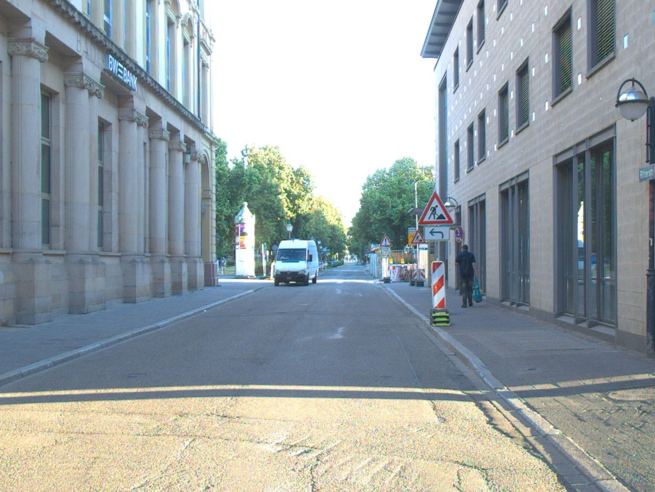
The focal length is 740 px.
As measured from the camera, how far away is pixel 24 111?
16.7 metres

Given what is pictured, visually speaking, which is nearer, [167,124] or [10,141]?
[10,141]

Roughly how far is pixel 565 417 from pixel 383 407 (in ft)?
6.11

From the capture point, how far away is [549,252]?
1617 cm

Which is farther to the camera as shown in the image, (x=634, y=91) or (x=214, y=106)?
(x=214, y=106)

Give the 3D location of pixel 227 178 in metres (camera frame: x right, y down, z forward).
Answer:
(-10.13, -6.50, 76.03)

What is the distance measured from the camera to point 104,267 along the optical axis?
20.9m

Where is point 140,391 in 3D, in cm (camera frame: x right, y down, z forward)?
(-221, 165, 895)

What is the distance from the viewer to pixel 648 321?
416 inches

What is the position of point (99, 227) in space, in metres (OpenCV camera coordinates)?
(-6.98, -0.53, 23.21)

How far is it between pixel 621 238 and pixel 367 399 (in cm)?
581

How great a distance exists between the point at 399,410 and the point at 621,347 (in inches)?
205

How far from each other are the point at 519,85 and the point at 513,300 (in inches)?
215

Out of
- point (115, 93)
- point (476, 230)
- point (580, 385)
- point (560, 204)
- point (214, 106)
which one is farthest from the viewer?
point (214, 106)

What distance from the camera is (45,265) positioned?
17.0m

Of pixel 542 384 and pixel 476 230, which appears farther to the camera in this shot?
pixel 476 230

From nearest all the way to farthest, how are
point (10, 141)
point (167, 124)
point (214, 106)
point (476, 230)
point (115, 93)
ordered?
point (10, 141) < point (115, 93) < point (476, 230) < point (167, 124) < point (214, 106)

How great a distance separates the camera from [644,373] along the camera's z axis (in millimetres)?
8940

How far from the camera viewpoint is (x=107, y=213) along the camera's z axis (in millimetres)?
23539

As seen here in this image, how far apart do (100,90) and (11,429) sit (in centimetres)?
1520

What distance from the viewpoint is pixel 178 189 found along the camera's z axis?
3057 cm

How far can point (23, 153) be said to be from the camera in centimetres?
1662

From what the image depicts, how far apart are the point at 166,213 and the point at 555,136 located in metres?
16.5
